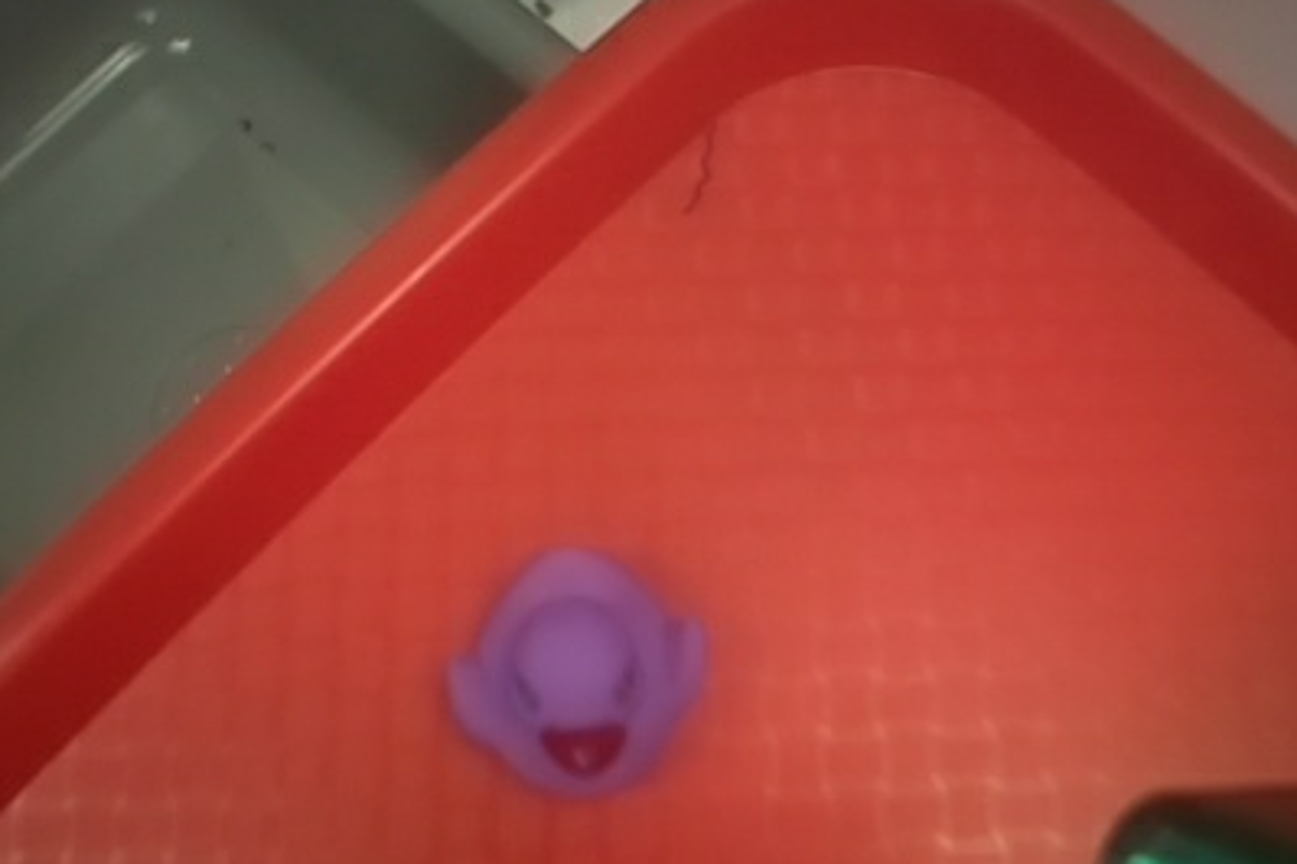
**Edge to edge, how wide is the duck? (Unit: centimetres)**
~3.1 cm

